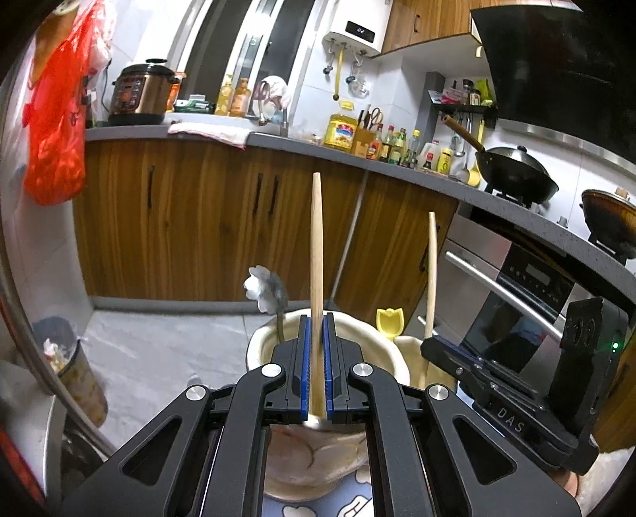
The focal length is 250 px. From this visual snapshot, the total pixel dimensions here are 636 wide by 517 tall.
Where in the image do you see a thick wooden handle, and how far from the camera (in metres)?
[317,247], 0.153 metres

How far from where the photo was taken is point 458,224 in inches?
23.46

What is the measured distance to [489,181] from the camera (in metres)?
0.697

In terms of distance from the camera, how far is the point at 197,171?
73.7 cm

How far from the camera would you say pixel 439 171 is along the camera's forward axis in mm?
1169

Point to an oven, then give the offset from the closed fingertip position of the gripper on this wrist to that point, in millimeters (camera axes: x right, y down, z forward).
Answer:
(517, 294), offset (462, 40, 296)

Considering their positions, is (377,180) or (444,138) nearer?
(377,180)

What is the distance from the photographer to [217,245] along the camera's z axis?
0.894 m

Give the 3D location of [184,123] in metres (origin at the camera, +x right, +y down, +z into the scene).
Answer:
(-0.447, -0.464, 0.629)

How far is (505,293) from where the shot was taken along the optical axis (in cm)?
42.2

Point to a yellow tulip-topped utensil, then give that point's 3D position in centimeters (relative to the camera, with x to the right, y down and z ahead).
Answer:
(390, 323), at (6.1, 5.1, 19.5)

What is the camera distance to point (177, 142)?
65.7 cm

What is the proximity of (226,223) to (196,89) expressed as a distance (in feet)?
3.212

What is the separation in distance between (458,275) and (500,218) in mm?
203

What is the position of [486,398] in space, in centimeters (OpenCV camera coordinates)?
(9.7, 7.8, 10.0)

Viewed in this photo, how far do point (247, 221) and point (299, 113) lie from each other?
81.1 cm

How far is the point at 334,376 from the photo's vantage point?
78 millimetres

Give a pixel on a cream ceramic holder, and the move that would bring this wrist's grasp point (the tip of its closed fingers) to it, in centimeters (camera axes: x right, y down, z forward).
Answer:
(360,328), offset (2.6, 0.6, 1.5)

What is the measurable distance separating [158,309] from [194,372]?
368 millimetres

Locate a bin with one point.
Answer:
(76, 370)

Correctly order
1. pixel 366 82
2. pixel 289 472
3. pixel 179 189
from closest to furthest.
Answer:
pixel 289 472 < pixel 179 189 < pixel 366 82

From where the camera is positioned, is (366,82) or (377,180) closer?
(377,180)

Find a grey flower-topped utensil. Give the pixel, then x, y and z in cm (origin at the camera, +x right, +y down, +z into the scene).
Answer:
[265, 288], at (-2.9, 1.4, 13.0)
